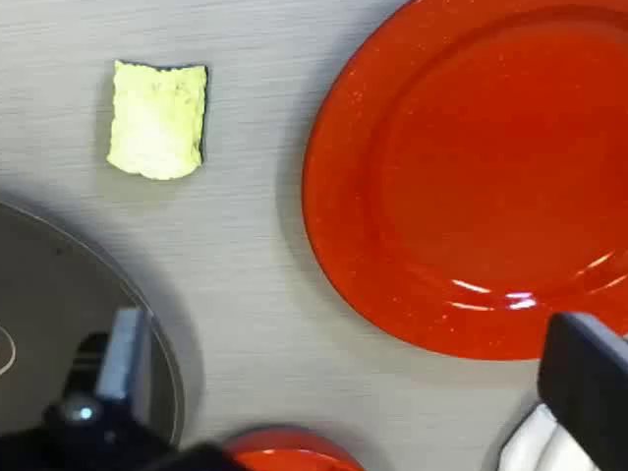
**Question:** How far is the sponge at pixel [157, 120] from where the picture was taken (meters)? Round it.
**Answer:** 0.40 meters.

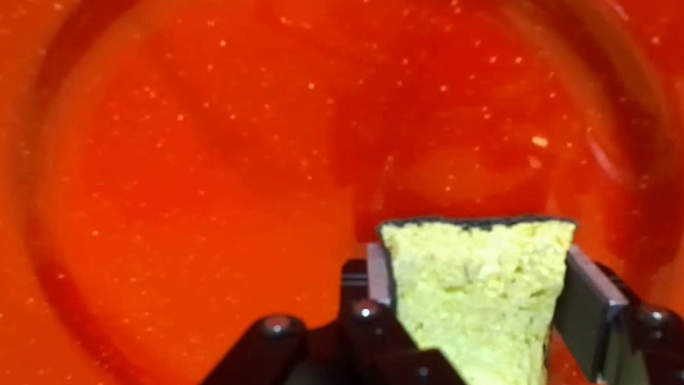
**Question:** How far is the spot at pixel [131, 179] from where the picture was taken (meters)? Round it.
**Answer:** 0.17 meters.

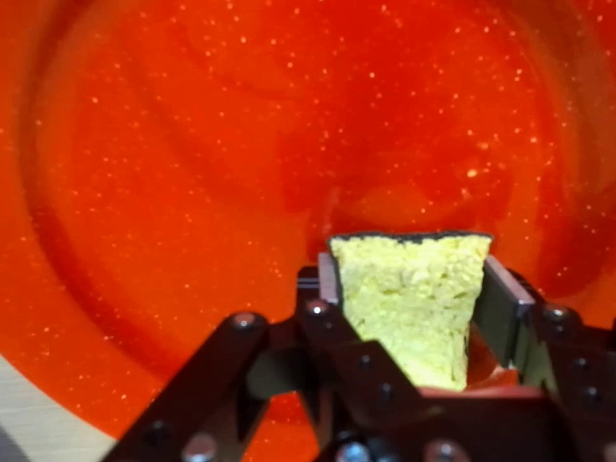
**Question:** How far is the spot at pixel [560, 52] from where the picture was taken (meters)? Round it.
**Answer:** 0.14 meters.

